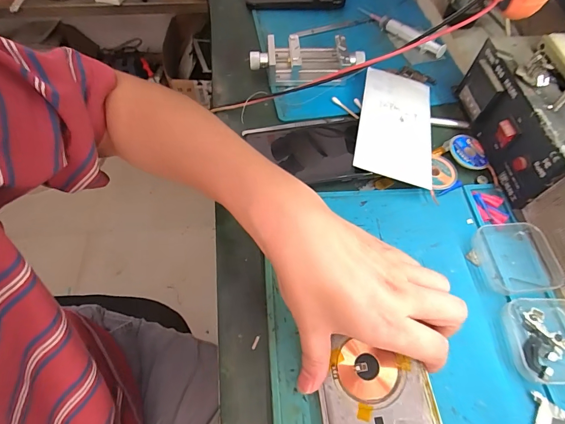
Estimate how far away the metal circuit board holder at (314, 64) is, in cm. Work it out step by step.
Opposite edges: (248, 62), (365, 58)
Physical size ≈ 14.3 cm
Size in the image = sqrt((365 - 248)^2 + (62 - 58)^2) = 117 px
Focal length ≈ 360 px
Distance from the camera = focal length * physical size / size in the image = 360 * 14.3 / 117 = 44.0 cm
